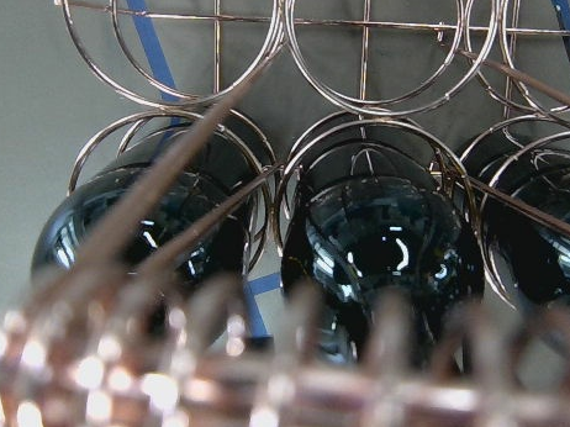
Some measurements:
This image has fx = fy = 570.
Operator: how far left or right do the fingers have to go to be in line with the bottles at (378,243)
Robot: right by 5 millimetres
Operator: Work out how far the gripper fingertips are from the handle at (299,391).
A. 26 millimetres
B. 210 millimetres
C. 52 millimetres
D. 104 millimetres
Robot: C
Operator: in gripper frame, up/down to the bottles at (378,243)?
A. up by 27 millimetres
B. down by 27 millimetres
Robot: A
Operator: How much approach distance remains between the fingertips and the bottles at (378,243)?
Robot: 27 millimetres
